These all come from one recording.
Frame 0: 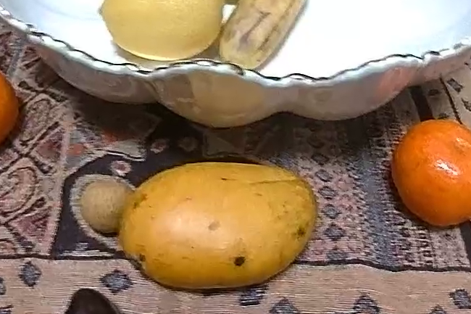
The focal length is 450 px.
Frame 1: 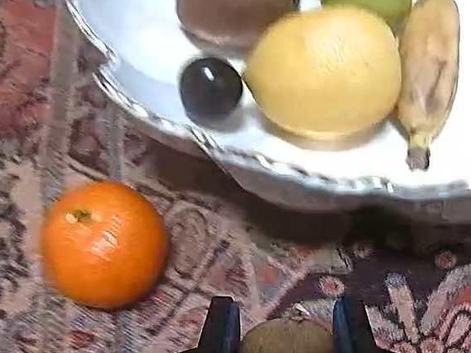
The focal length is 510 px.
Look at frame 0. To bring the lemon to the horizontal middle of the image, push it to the right.
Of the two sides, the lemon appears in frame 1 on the right.
